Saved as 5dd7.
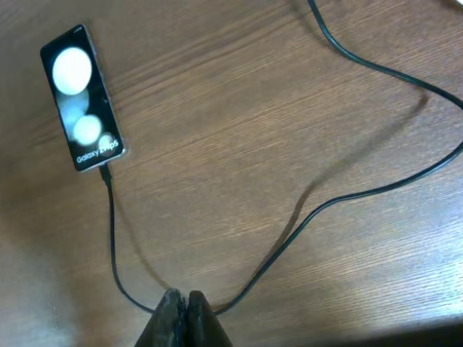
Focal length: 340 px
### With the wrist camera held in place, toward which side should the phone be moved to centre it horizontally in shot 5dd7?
Right.

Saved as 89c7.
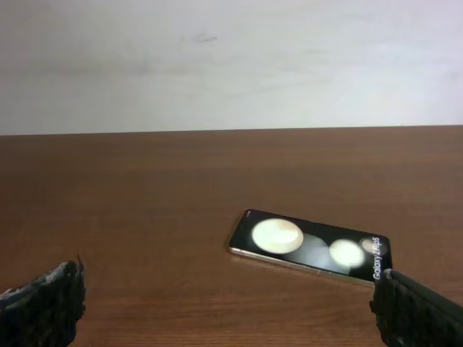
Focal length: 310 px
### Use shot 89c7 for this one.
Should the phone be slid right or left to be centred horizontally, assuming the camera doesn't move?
Left.

